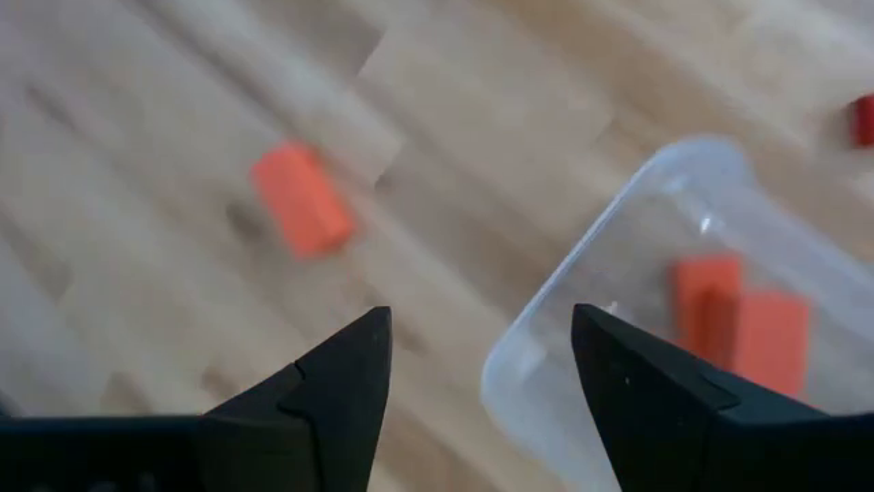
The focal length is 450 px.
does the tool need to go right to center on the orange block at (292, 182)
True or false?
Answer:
false
